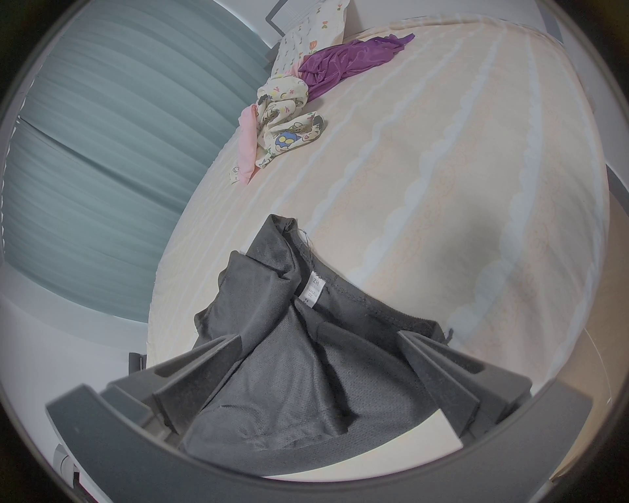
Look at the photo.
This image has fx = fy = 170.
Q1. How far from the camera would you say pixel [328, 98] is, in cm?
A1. It's 28.2 cm away.

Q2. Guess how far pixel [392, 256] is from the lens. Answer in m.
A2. The depth is 0.115 m.

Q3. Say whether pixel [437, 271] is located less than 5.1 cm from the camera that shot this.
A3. Nope.

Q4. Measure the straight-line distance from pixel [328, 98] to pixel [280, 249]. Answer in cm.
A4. Around 34.6 cm, point to point.

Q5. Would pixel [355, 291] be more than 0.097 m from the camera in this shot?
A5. Yep.

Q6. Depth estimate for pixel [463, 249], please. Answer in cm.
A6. That's 8.5 cm.

